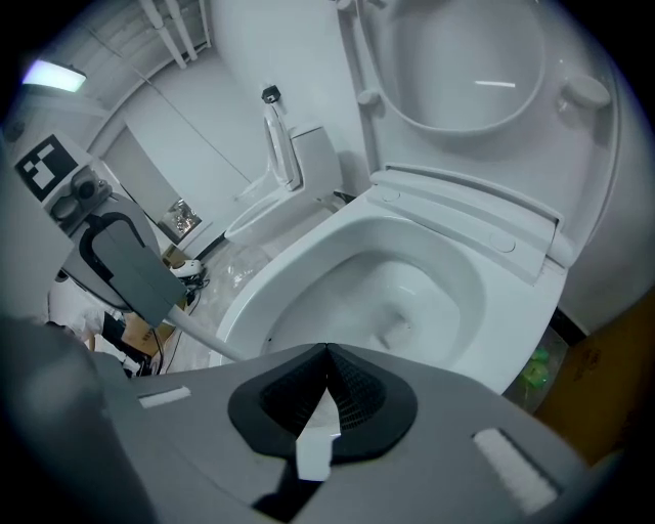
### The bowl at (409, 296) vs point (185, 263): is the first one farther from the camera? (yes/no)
no

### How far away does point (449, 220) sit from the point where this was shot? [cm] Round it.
Its depth is about 17cm.

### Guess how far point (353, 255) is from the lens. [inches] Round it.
It's roughly 13in from the lens.

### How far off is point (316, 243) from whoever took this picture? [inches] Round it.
About 11in from the camera.

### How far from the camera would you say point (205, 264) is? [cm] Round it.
Roughly 196cm from the viewpoint.

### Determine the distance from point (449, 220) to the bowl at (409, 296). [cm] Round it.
I'd say 20cm.

